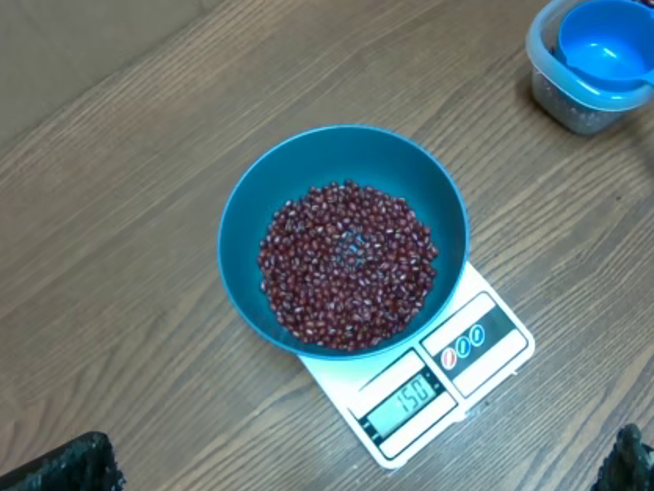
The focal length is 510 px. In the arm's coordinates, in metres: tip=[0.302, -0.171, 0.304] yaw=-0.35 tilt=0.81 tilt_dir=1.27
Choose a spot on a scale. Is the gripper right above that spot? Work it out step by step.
Scale: at (405, 391)
Where the gripper would land: (387, 466)
Gap right in the picture ~ 0.015 m
Gap up in the picture ~ 0.053 m
Picture right, in the arm's axes = (cos(yaw), sin(yaw)) = (cos(-0.35), sin(-0.35)) = (0.939, -0.343)
Picture up, in the arm's axes = (-sin(yaw), cos(yaw)) = (0.343, 0.939)
Move = gap right * picture right + gap up * picture up = 0.015 * (0.939, -0.343) + 0.053 * (0.343, 0.939) = (0.032, 0.045) m
Goal = tip + move = (0.302, -0.171) + (0.032, 0.045) = (0.334, -0.126) m
Length of the move = sqrt(0.032**2 + 0.045**2) = 0.055 m
Lined up (within 0.02 m)? 0.055 >= 0.02, so no
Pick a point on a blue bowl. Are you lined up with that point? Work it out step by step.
Blue bowl: at (363, 154)
Where the gripper would land: (387, 466)
Gap right in the picture ~ -0.015 m
Gap up in the picture ~ 0.220 m
Picture right, in the arm's axes = (cos(yaw), sin(yaw)) = (cos(-0.35), sin(-0.35)) = (0.939, -0.343)
Picture up, in the arm's axes = (-sin(yaw), cos(yaw)) = (0.343, 0.939)
Move = gap right * picture right + gap up * picture up = -0.015 * (0.939, -0.343) + 0.220 * (0.343, 0.939) = (0.061, 0.212) m
Goal = tip + move = (0.302, -0.171) + (0.061, 0.212) = (0.363, 0.041) m
Length of the move = sqrt(0.061**2 + 0.212**2) = 0.221 m
Lined up (within 0.02 m)? 0.221 >= 0.02, so no
